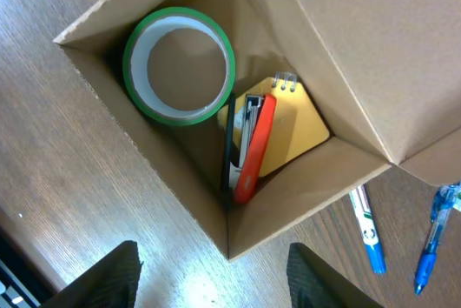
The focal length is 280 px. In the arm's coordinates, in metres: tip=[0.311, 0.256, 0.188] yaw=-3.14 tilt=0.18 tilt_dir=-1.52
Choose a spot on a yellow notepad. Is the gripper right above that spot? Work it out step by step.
Yellow notepad: at (304, 123)
Spot straight below the gripper: (217, 138)
Offset right in the picture ≈ 0.082 m
Offset up in the picture ≈ 0.018 m
Picture right, in the arm's axes = (cos(yaw), sin(yaw)) = (cos(-3.14), sin(-3.14)) = (-1.000, -0.002)
Picture up, in the arm's axes = (-sin(yaw), cos(yaw)) = (0.002, -1.000)
Move = offset right × picture right + offset up × picture up = 0.082 × (-1.000, -0.002) + 0.018 × (0.002, -1.000) = (-0.082, -0.018) m
Goal = tip + move = (0.311, 0.256) + (-0.082, -0.018) = (0.229, 0.238) m
Length of the move = √((-0.082)² + (-0.018)²) = 0.084 m
Lined up (within 0.02 m)? 0.084 ≥ 0.02, so no
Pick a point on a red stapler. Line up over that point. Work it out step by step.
Red stapler: at (253, 147)
Spot straight below the gripper: (217, 138)
Offset right in the picture ≈ 0.033 m
Offset up in the picture ≈ 0.000 m
Picture right, in the arm's axes = (cos(yaw), sin(yaw)) = (cos(-3.14), sin(-3.14)) = (-1.000, -0.002)
Picture up, in the arm's axes = (-sin(yaw), cos(yaw)) = (0.002, -1.000)
Move = offset right × picture right + offset up × picture up = 0.033 × (-1.000, -0.002) + 0.000 × (0.002, -1.000) = (-0.033, 0.000) m
Goal = tip + move = (0.311, 0.256) + (-0.033, 0.000) = (0.278, 0.256) m
Length of the move = √((-0.033)² + 0.000²) = 0.033 m
Already lined up (within 0.02 m)? 0.033 ≥ 0.02, so no
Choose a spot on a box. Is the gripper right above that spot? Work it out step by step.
Box: at (167, 160)
Spot straight below the gripper: (217, 138)
Offset right in the picture ≈ -0.039 m
Offset up in the picture ≈ -0.005 m
Picture right, in the arm's axes = (cos(yaw), sin(yaw)) = (cos(-3.14), sin(-3.14)) = (-1.000, -0.002)
Picture up, in the arm's axes = (-sin(yaw), cos(yaw)) = (0.002, -1.000)
Move = offset right × picture right + offset up × picture up = -0.039 × (-1.000, -0.002) + (-0.005) × (0.002, -1.000) = (0.039, 0.005) m
Goal = tip + move = (0.311, 0.256) + (0.039, 0.005) = (0.350, 0.261) m
Length of the move = √(0.039² + 0.005²) = 0.039 m
Lined up (within 0.02 m)? 0.039 ≥ 0.02, so no
